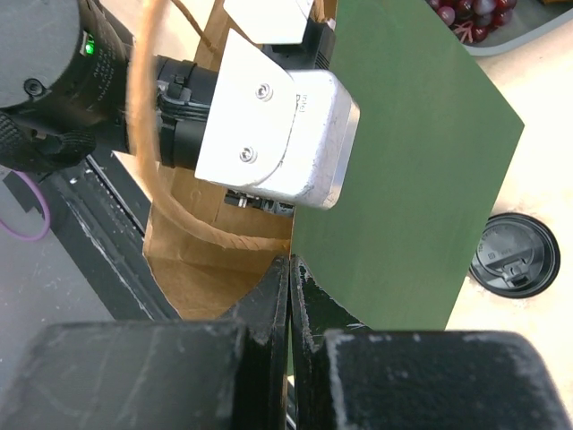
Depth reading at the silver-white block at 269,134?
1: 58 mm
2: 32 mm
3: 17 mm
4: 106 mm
4
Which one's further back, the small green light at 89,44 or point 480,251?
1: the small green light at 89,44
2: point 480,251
2
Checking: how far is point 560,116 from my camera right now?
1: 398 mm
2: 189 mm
1
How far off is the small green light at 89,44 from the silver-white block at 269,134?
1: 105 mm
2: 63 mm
2
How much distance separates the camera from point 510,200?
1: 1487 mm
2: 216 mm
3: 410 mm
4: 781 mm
3
